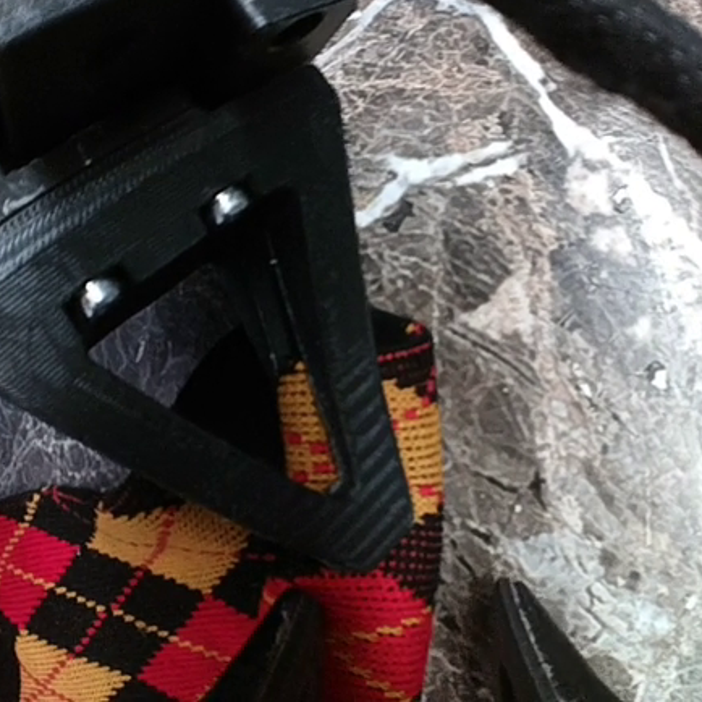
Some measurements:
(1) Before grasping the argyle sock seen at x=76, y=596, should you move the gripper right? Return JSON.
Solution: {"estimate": false}
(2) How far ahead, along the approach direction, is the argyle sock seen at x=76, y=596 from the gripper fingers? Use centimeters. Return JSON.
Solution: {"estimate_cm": 1.6}
